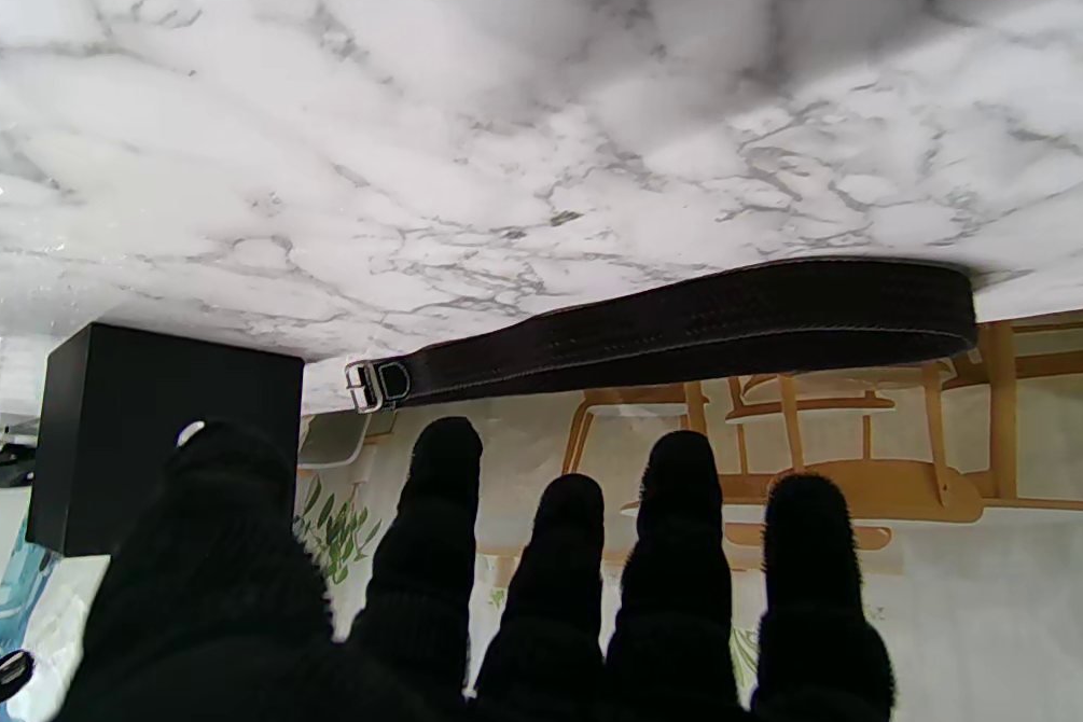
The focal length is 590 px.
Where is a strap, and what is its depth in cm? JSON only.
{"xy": [834, 313], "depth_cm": 26.2}
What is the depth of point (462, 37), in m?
0.138
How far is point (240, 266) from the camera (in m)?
0.282
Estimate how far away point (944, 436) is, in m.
0.551
